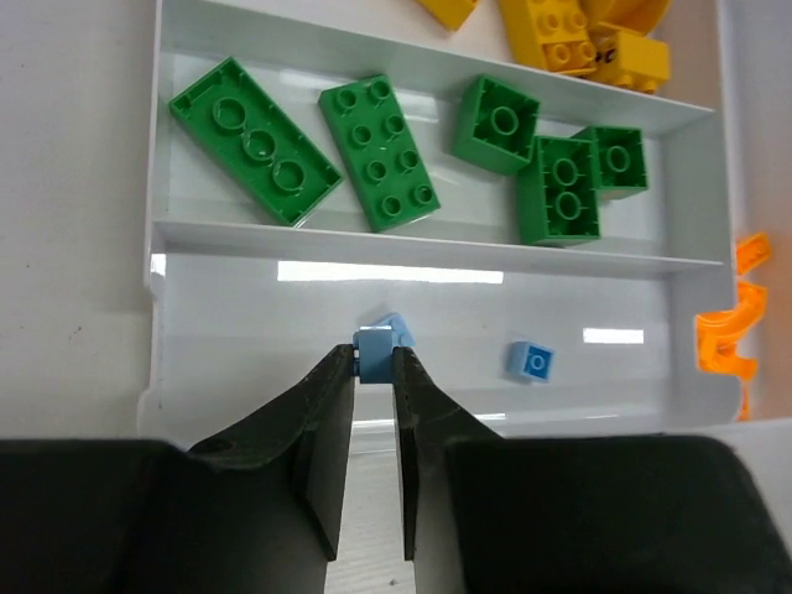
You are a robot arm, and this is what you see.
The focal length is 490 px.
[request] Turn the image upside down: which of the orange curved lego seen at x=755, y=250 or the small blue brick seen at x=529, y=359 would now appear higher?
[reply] the small blue brick
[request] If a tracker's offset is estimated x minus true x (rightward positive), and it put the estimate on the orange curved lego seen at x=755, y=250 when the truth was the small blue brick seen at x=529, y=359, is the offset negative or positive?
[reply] positive
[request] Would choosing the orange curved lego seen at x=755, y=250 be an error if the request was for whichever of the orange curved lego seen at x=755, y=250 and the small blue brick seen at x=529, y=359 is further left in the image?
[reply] yes
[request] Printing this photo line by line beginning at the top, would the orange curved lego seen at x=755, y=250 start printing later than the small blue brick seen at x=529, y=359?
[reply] no
